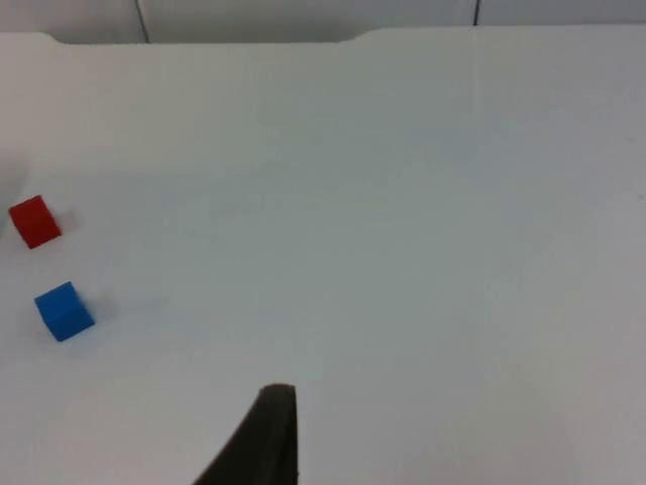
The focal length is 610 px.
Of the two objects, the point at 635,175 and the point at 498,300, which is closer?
the point at 498,300

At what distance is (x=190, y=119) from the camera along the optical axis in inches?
25.19

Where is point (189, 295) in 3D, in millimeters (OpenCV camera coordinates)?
(-106, 28, 490)

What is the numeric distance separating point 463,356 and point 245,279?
0.592ft

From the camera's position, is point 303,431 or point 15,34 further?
point 15,34

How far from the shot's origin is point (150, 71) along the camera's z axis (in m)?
0.702

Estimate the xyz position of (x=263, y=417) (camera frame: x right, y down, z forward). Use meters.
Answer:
(-0.009, 0.026, 0.101)

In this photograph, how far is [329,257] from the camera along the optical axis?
1.660 ft

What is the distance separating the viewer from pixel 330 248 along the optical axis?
512mm

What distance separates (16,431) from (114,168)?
0.269 meters

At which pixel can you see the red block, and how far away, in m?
(35, 221), 0.521 m

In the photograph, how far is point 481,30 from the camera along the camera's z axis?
71.0cm

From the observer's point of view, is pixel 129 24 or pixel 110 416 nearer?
pixel 110 416

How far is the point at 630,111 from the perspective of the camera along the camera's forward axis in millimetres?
600

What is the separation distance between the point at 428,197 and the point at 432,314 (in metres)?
0.126

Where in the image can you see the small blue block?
(64, 310)

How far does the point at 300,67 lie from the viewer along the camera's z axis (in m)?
0.689

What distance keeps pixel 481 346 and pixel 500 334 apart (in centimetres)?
1.7

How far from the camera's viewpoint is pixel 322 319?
0.466 meters
